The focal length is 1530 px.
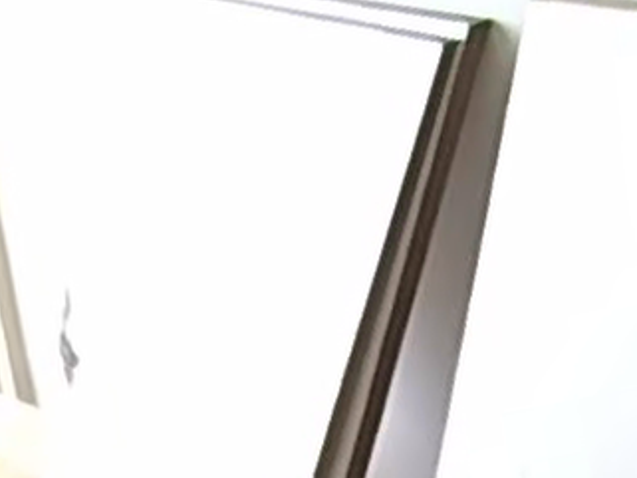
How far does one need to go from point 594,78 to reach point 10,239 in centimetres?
112.5

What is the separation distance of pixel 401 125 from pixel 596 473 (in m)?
0.36

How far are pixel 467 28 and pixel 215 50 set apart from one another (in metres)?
0.35

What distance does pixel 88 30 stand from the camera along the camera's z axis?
1921 millimetres

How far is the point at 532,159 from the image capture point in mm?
1335

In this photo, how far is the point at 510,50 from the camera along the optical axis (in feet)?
4.51

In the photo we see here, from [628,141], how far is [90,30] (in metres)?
0.85

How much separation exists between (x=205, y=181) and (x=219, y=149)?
0.196ft

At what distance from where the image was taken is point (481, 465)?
135.2 cm

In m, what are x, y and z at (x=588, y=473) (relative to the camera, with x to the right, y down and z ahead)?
(0.230, 0.200, 1.291)

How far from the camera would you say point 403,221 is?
1.40 m

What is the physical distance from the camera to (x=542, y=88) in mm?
1327

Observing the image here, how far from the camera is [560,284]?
132.0 centimetres

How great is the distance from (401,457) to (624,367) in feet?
0.85

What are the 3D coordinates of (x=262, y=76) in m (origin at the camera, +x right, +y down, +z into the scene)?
(-0.056, -0.165, 1.568)

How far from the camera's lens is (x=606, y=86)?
1289 millimetres

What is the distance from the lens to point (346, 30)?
1.48 metres

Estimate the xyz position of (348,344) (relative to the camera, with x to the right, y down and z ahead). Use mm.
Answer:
(27, 96, 1399)
